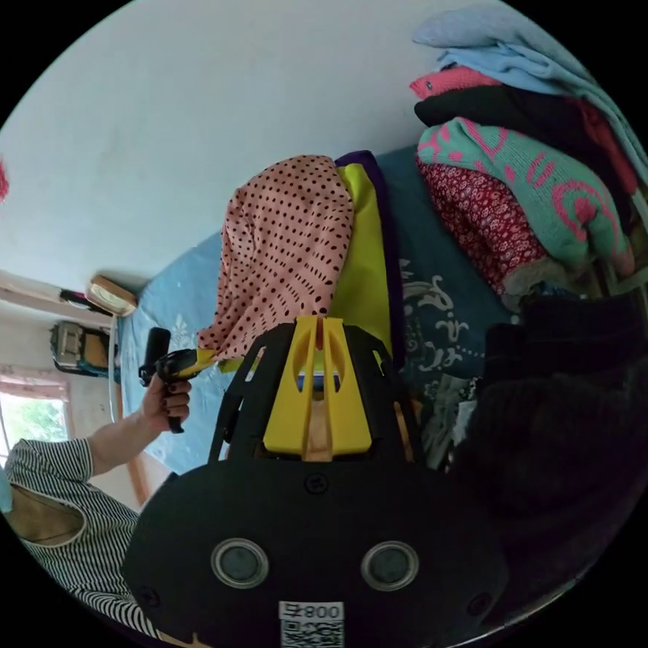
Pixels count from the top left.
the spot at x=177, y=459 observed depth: 0.714 m
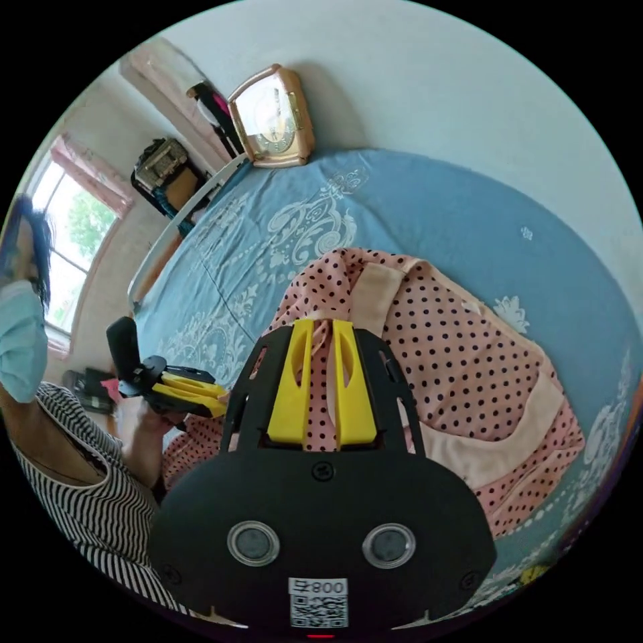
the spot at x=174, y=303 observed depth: 0.527 m
